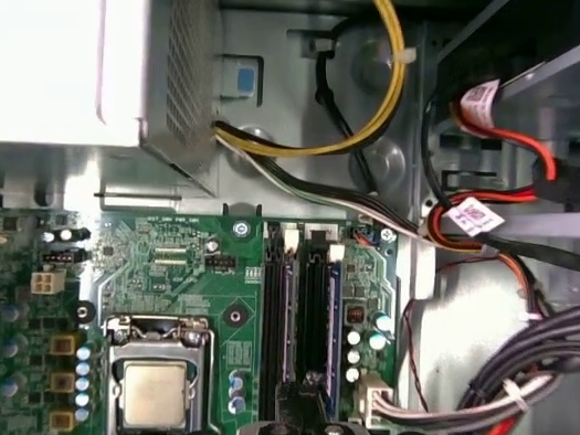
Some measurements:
Compute the depth of pixel (325, 336) in camera coordinates. No need to be exact. Answer: Around 8 inches.
What is the depth value of pixel (485, 32)? No need to be exact. Answer: 7 inches from the camera.
Estimate the distance from the camera to pixel (488, 179). No need to be exact. Answer: Its depth is about 9 inches.
